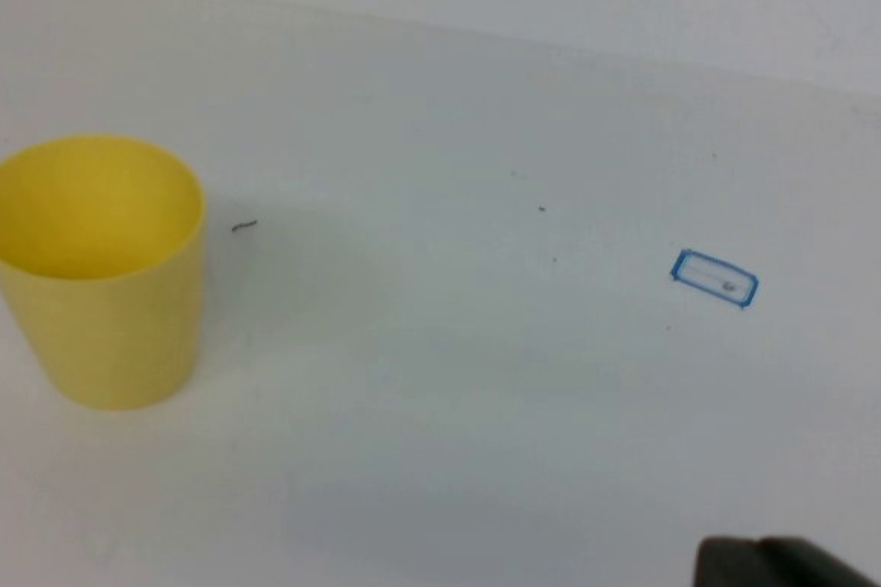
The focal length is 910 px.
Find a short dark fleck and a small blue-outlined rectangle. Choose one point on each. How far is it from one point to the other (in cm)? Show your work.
Short dark fleck: pixel (246, 225), depth ≈ 44.4 cm
Small blue-outlined rectangle: pixel (714, 276), depth ≈ 45.8 cm
Difference in the image plane ≈ 23.2 cm
Depth difference = 45.8 - 44.4 = 1.4 cm
Straight-line distance = sqrt(difference in the image plane^2 + depth difference^2) = sqrt(23.2^2 + 1.4^2) = 23.2 cm
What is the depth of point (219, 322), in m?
0.404
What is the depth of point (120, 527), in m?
0.333
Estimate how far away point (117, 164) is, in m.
0.339
